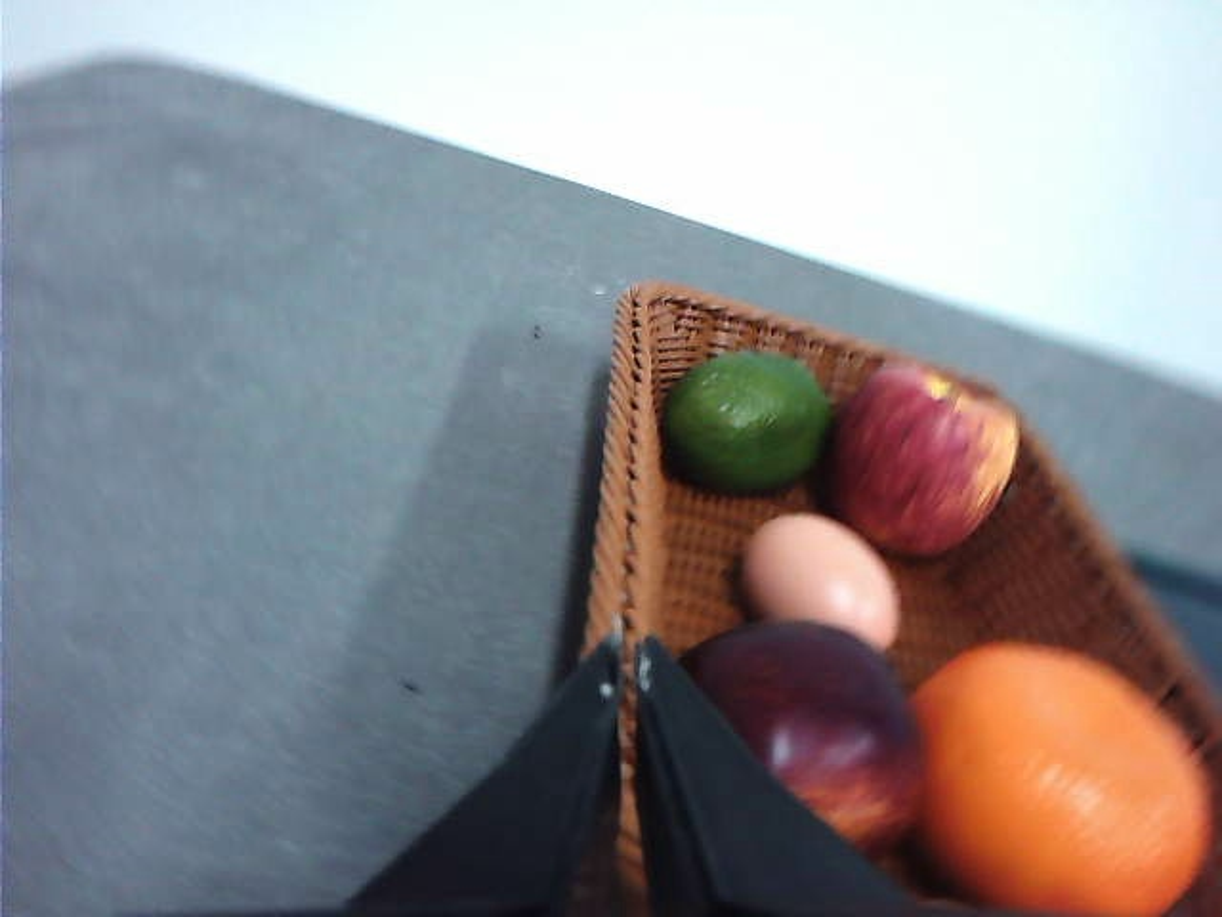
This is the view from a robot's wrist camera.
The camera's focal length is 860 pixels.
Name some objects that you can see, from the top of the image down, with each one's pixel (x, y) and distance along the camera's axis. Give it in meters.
red apple: [919, 461], 0.338 m
pink egg: [802, 566], 0.287 m
brown wicker basket: [1039, 568], 0.341 m
red apple: [821, 709], 0.202 m
orange fruit: [1053, 784], 0.212 m

